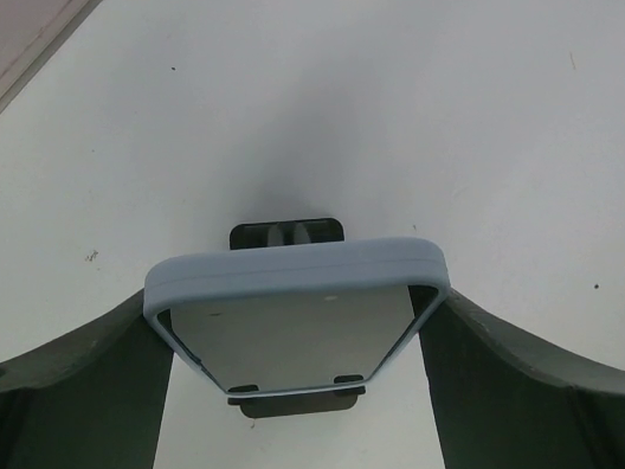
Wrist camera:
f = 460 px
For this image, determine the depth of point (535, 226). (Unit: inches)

11.9

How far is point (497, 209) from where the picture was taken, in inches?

11.9

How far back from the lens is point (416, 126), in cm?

30.5

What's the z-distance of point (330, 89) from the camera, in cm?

30.4

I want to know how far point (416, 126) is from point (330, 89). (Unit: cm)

6.1

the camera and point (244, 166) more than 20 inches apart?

Nope.

